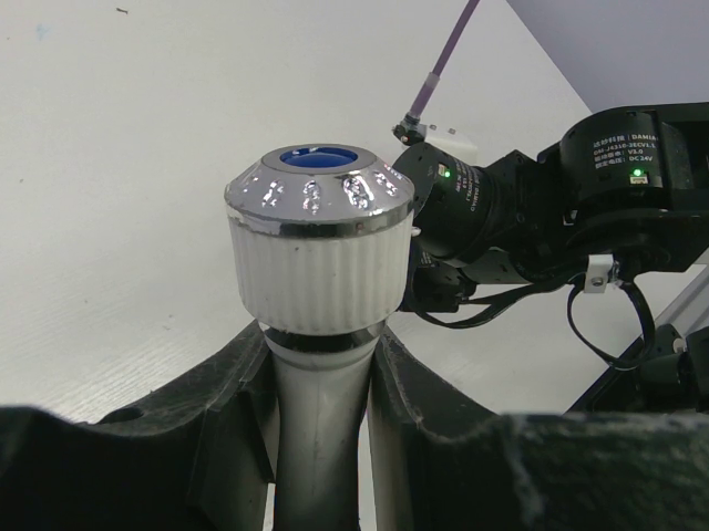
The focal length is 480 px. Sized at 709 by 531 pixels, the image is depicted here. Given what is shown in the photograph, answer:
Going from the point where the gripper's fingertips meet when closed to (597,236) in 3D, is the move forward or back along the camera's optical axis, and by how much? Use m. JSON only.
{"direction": "forward", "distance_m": 0.094}

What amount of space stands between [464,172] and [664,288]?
55.0 cm

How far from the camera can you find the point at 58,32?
18.46 inches

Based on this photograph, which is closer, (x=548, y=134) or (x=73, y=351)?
(x=73, y=351)

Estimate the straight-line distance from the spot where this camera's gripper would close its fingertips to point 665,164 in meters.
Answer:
0.18

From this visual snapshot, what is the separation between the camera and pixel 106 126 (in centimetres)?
45.3

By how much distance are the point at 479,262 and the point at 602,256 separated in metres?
0.08

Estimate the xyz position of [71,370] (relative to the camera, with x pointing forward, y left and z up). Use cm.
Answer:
(37.2, 22.5, -8.3)

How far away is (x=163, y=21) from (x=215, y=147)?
6.45 inches

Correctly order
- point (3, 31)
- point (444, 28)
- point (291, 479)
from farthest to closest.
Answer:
point (444, 28)
point (3, 31)
point (291, 479)

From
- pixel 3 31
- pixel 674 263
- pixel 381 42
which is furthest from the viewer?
pixel 381 42

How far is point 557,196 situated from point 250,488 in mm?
241

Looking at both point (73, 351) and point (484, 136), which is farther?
point (484, 136)

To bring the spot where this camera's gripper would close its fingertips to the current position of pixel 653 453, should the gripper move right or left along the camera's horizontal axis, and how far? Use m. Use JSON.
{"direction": "right", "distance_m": 0.029}

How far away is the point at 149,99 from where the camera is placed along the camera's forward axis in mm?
480

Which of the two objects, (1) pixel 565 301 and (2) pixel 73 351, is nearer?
(2) pixel 73 351

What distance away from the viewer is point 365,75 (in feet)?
1.97

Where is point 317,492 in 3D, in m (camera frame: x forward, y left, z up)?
(0.114, 0.009, -0.055)

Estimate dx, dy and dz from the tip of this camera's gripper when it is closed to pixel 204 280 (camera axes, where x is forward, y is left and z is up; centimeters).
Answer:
(28.7, 12.9, 0.4)

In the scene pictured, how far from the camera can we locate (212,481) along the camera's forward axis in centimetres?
6.2

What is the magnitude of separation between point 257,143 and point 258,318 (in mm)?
440

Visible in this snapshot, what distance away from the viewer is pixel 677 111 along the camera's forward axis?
24.1 centimetres

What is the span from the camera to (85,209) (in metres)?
0.42

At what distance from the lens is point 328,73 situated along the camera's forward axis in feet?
1.90

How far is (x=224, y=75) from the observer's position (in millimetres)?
523

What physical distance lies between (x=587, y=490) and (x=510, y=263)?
0.871 ft

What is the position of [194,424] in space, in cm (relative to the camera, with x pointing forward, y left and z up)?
(6.6, 2.2, -2.2)
